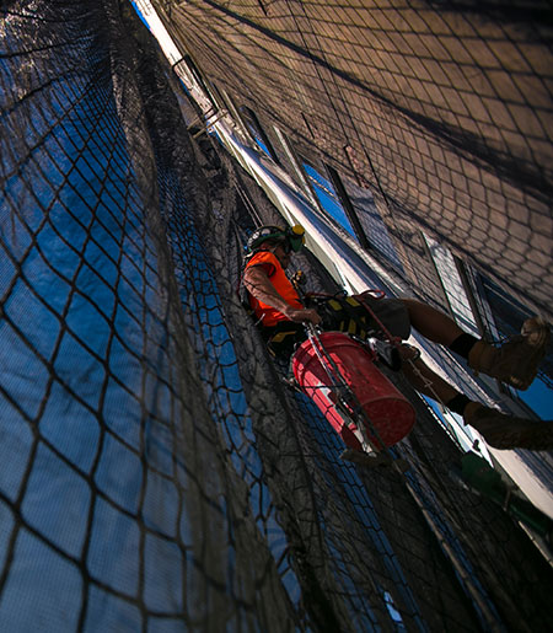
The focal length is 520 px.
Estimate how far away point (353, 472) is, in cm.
226.4
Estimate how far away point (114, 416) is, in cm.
108.6
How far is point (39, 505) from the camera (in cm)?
95.1
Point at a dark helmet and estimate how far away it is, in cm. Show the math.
Position in the image: (277, 236)
Endpoints: (248, 239), (304, 235)
Span in pixels = √((304 − 248)² + (239 − 235)²) = 56 px
Physical span ≈ 27.0 cm
Distance = focal length × physical span / span in pixels = 520 × 27.0 / 56 = 250.7 cm
